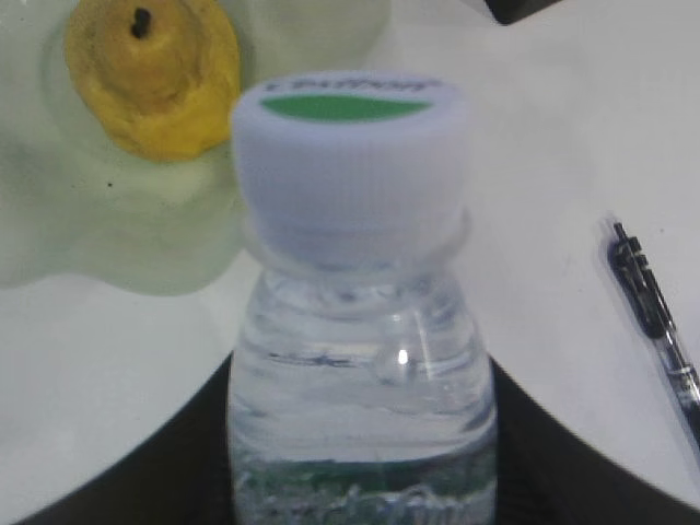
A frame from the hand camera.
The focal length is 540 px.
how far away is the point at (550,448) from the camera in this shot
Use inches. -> Approximately 3.1 inches.
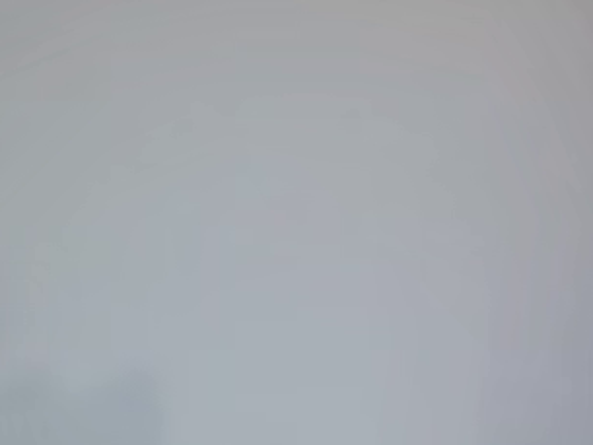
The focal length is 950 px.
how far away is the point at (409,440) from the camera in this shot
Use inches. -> Approximately 12.4 inches.
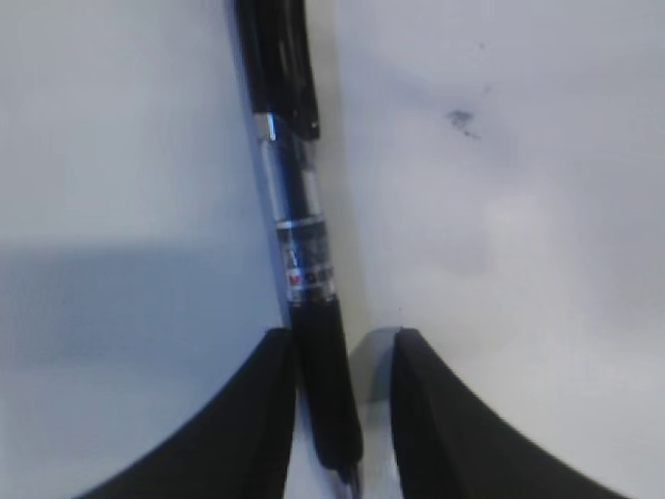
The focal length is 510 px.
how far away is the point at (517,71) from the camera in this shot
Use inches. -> Approximately 4.3 inches.
